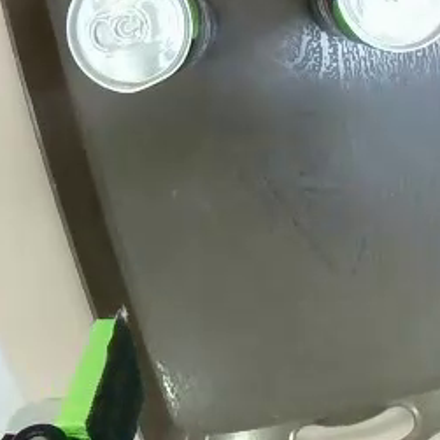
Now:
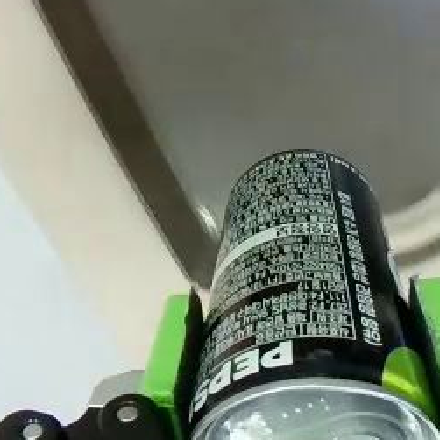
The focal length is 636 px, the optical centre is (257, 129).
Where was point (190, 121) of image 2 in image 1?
[171, 318]
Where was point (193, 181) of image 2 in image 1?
[166, 371]
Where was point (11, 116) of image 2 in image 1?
[6, 283]
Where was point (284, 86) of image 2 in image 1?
[262, 299]
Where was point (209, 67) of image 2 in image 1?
[197, 273]
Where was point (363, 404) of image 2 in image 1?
out of view
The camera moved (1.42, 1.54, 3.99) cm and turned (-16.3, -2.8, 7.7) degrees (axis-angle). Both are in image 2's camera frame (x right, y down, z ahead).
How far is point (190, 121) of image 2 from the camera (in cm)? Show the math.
In image 1: (171, 318)
Lens distortion: too large to triangulate
Estimated depth ≈ 38.4 cm
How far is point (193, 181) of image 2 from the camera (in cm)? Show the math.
In image 1: (166, 371)
Lens distortion: too large to triangulate
Estimated depth ≈ 40.5 cm
